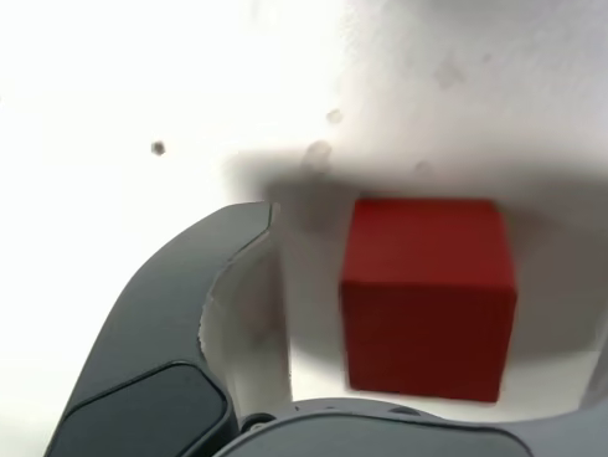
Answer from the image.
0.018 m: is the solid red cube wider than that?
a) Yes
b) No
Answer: a
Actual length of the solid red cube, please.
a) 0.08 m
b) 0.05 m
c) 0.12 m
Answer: b
